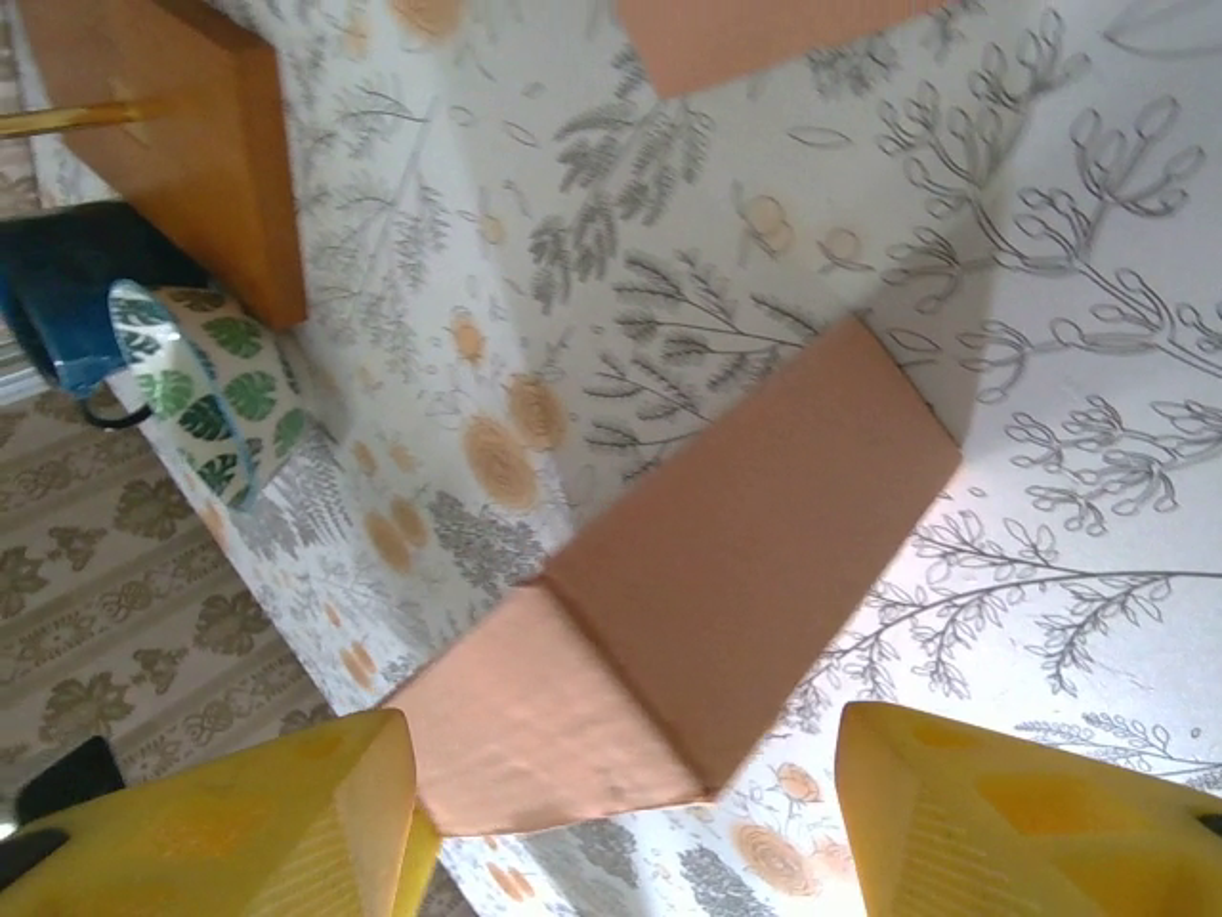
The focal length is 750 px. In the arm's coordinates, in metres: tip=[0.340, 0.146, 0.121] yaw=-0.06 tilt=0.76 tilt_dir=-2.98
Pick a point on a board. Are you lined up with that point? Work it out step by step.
Board: pixel (193, 132)
Spot straight below the gripper: (965, 408)
Offset right in the image ≈ -0.309 m
Offset up in the image ≈ 0.026 m
Image right, in the arm's axes = (cos(yaw), sin(yaw)) = (cos(-0.06), sin(-0.06)) = (0.998, -0.060)
Image up, in the arm's axes = (-sin(yaw), cos(yaw)) = (0.060, 0.998)
Move = offset right · image right + offset up · image up = -0.309 · (0.998, -0.060) + 0.026 · (0.060, 0.998) = (-0.307, 0.044) m
New position = tip + move = (0.340, 0.146) + (-0.307, 0.044) = (0.033, 0.190) m
Distance to move = √((-0.307)² + 0.044²) = 0.310 m
Lined up (within 0.02 m)? 0.310 ≥ 0.02, so no
